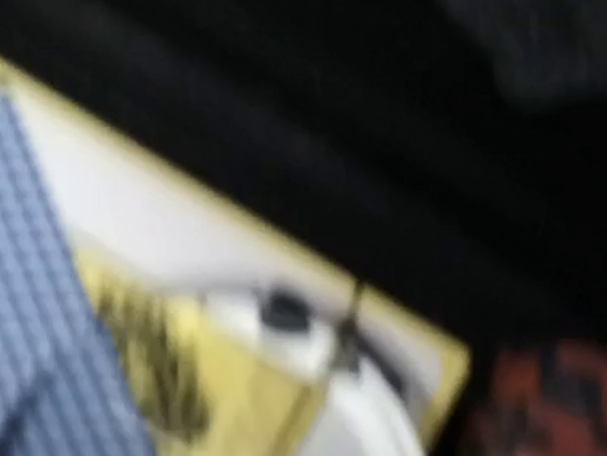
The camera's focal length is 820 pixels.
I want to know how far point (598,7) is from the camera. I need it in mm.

Around 94 mm.

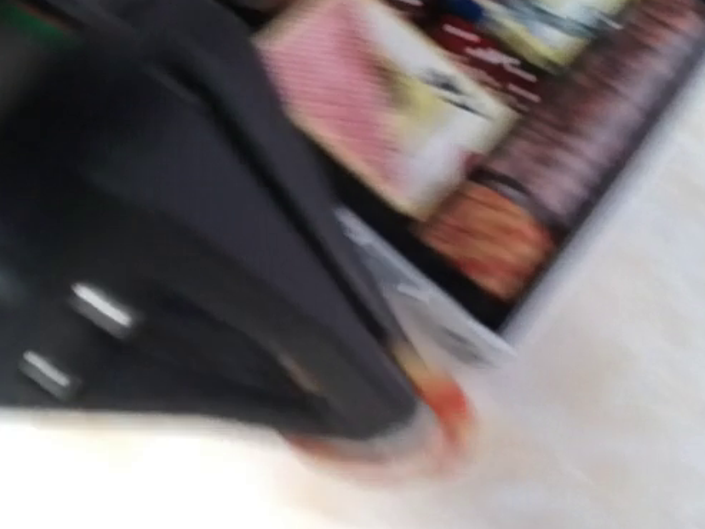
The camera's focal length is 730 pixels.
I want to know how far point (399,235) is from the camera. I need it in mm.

Around 258 mm.

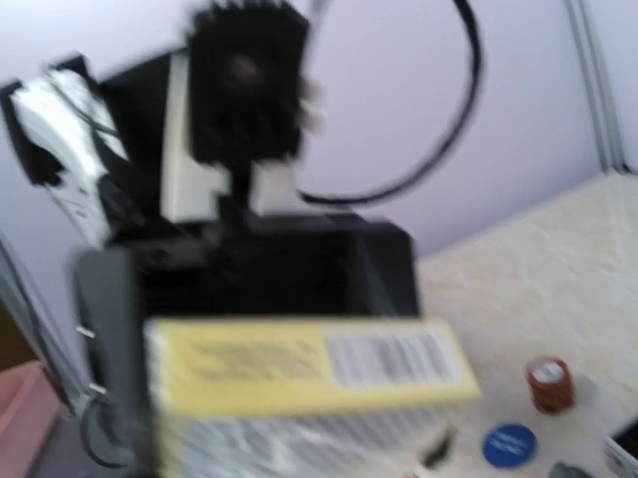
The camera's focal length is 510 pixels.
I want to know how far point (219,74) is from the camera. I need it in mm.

Around 138 mm.

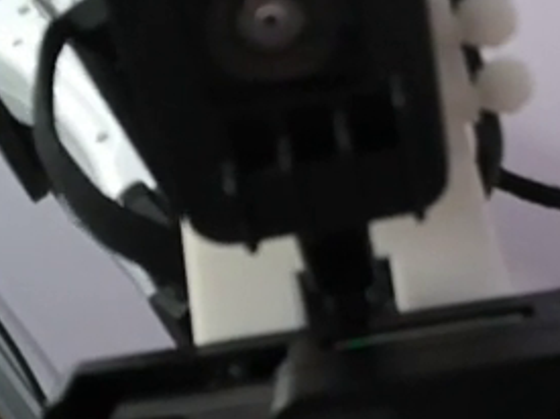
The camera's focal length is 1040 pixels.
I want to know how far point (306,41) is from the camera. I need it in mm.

Around 119 mm.

